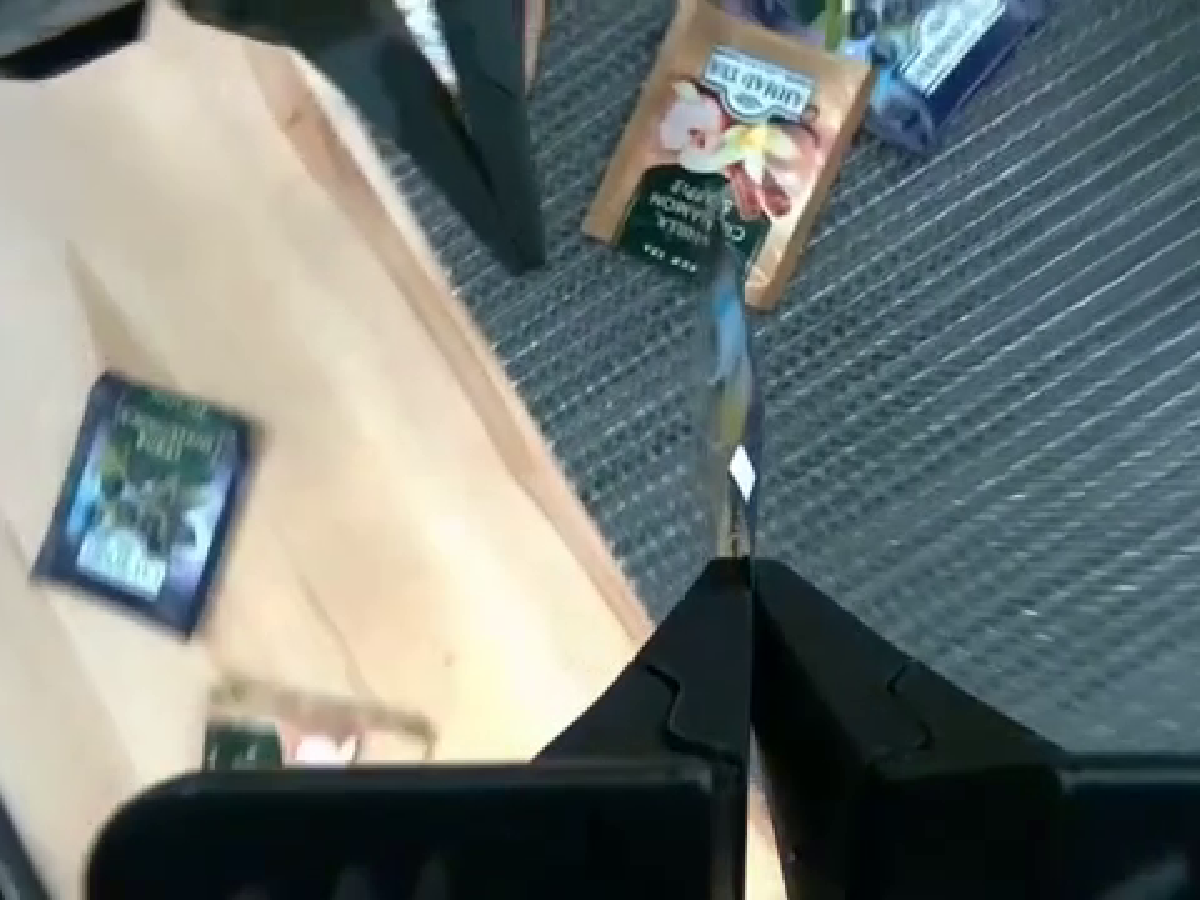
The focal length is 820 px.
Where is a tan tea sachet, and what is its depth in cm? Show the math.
Pixel: (751, 103)
Endpoints: (635, 110), (826, 192)
Size in the image = sqrt((826 - 635)^2 + (192 - 110)^2) = 208 px
True size: about 6.2 cm
Distance = focal length * true size / size in the image = 820 * 6.2 / 208 = 24.4 cm
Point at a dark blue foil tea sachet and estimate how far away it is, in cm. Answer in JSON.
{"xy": [933, 41], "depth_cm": 22.9}
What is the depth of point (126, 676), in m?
0.270
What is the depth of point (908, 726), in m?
0.063
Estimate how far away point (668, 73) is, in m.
0.241
